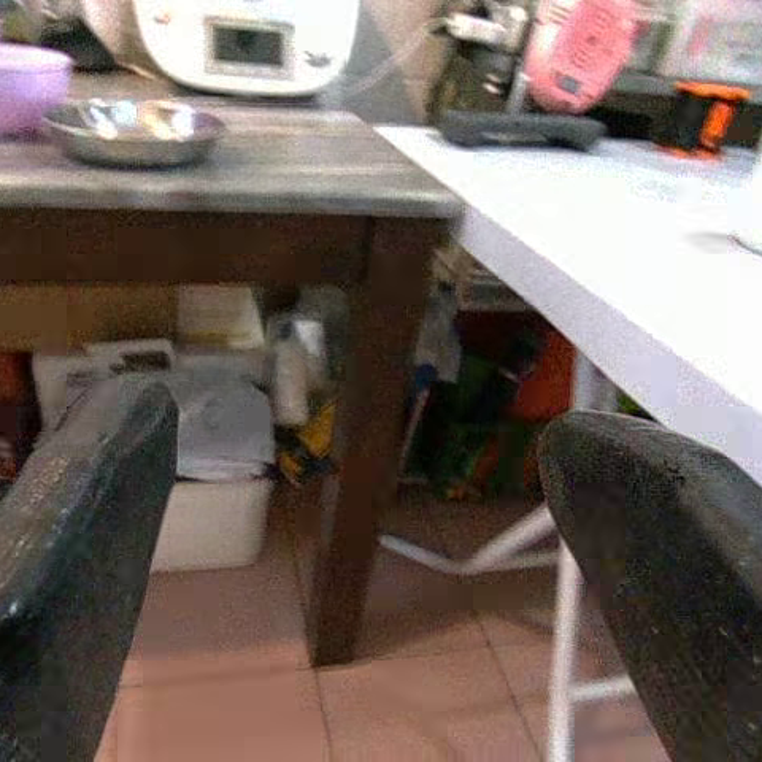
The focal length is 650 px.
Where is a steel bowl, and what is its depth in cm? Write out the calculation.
Pixel: (100, 143)
Edges: (46, 130), (219, 137)
Span in the image = √((219 - 46)² + (137 - 130)²) = 173 px
True span ≈ 14.1 cm
Depth = focal length · true span / span in the image = 650 · 14.1 / 173 = 53.0 cm
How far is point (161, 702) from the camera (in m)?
0.89
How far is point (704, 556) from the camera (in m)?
0.07
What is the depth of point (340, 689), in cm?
92.7
